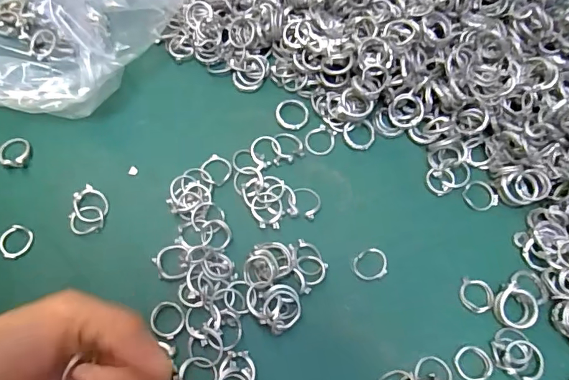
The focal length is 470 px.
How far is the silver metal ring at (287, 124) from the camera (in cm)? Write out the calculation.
Opposite edges: (275, 114), (309, 114)
Real span ≈ 2.5 cm
Apparent span = 309 - 275 = 34 px
Depth = focal length * real span / apparent span = 470 * 2.5 / 34 = 34.6 cm
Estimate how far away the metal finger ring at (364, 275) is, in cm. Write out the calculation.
Opposite edges: (351, 264), (388, 264)
Real span ≈ 2.3 cm
Apparent span = 388 - 351 = 37 px
Depth = focal length * real span / apparent span = 470 * 2.3 / 37 = 29.2 cm
